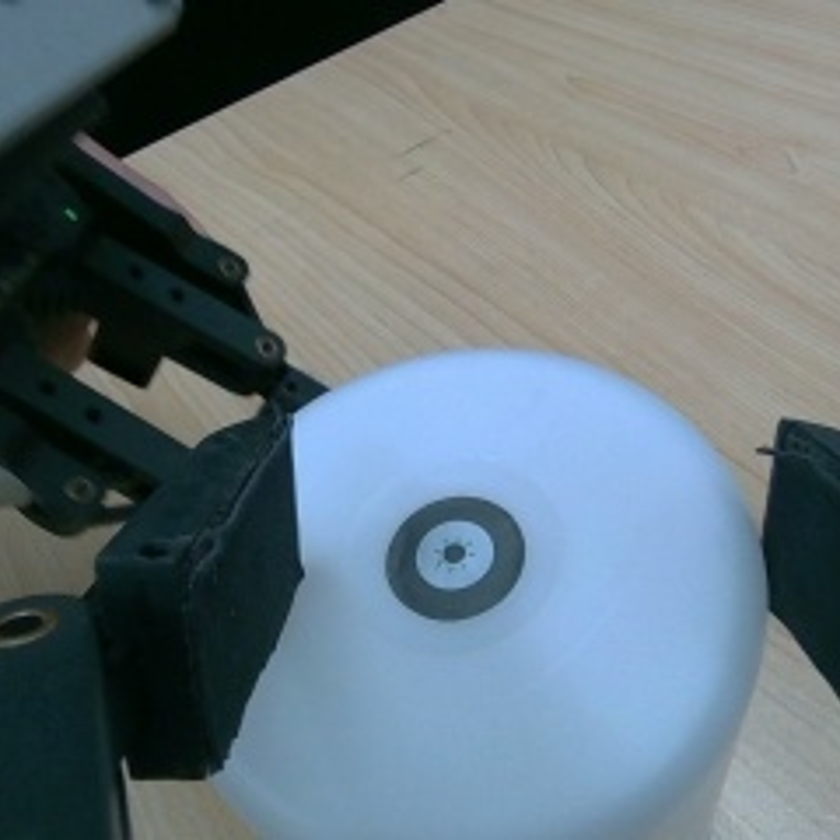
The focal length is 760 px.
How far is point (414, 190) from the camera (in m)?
0.387
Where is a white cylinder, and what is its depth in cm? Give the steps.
Position in the image: (505, 691)
Edge pixels: (299, 595), (764, 595)
Span in the image = 764 - 299 = 465 px
Actual span ≈ 5.3 cm
Distance = focal length · actual span / span in the image = 760 · 5.3 / 465 = 8.7 cm
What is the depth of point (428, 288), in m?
0.334
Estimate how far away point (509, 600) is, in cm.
8.6
